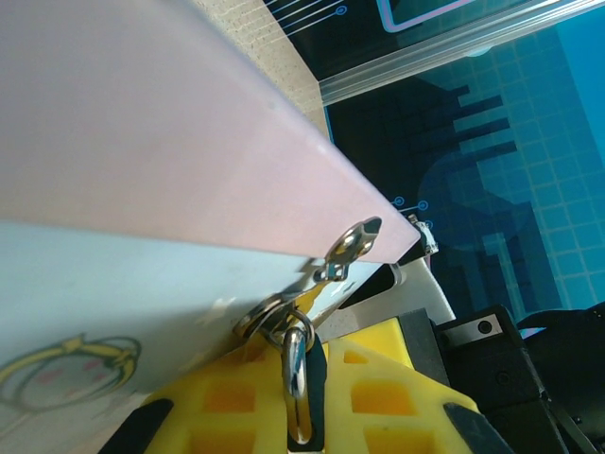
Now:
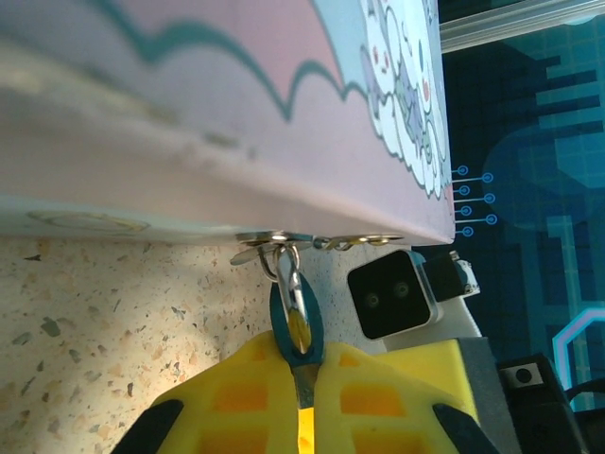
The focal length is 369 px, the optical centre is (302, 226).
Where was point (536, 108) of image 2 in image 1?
[455, 134]
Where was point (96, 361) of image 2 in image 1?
out of view
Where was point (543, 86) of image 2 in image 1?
[457, 114]
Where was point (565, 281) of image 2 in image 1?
[508, 296]
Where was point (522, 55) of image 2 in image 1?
[435, 87]
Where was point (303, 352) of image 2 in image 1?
on the gripper
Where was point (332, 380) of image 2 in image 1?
on the gripper
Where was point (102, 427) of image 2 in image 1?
out of view
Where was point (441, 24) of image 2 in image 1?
[358, 66]
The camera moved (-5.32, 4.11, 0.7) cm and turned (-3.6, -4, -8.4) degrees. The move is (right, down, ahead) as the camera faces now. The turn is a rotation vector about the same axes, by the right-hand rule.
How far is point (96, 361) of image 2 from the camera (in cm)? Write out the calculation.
In image 1: out of view, so can't triangulate
Depth ≈ 9.1 cm
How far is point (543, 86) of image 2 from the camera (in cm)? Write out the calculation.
In image 1: (457, 114)
Lens distortion: small
With the camera's turn undone = (457, 114) rotated by (3.6, 4, 8.4) degrees = (509, 111)
Disparity in x = 509 - 543 = -34 px
Pixels from centre = 509 - 302 = 207 px
Depth = (focal length * move right - pixels from centre * move ahead) / disparity = (369 * (-5.32) - 207 * 0.7) / (-34) = (-1963.08 - 144.9) / (-34) = -2107.98 / (-34) = 62.0 cm
